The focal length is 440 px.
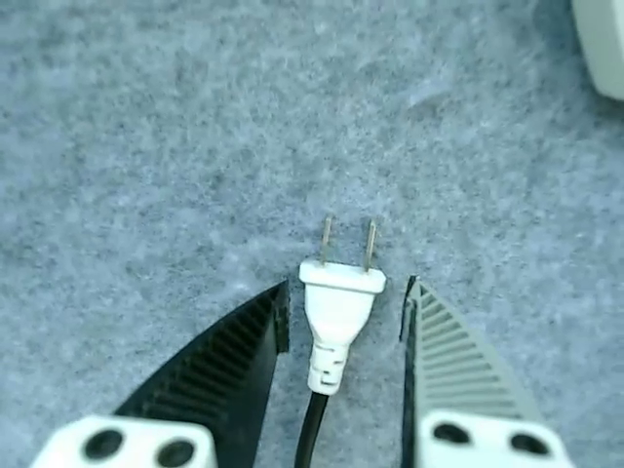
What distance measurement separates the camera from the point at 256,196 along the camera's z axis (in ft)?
0.406

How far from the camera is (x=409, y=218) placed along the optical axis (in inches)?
4.91

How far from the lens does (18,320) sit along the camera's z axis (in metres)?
0.139

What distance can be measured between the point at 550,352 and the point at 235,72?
124mm

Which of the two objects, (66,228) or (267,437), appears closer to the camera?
(66,228)

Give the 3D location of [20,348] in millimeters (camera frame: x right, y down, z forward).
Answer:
(-94, 37, 142)

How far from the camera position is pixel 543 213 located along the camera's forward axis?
0.123 meters

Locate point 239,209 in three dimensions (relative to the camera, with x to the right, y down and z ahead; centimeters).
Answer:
(-2.1, -0.7, 12.5)

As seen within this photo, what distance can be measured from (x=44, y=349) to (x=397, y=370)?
0.113 metres

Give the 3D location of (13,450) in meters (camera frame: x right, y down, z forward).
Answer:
(-0.106, 0.077, 0.156)

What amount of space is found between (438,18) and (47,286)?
134 millimetres

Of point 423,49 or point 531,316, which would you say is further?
point 531,316

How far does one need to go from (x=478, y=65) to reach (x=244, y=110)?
0.201 ft

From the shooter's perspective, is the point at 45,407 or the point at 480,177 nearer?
the point at 480,177

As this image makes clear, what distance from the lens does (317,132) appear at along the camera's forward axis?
0.118 meters

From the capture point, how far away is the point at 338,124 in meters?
0.118

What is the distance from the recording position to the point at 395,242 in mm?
127

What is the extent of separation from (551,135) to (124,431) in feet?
0.392

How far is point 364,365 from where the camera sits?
140mm

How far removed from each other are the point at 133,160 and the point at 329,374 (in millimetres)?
82

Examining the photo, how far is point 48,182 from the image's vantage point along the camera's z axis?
0.125 metres
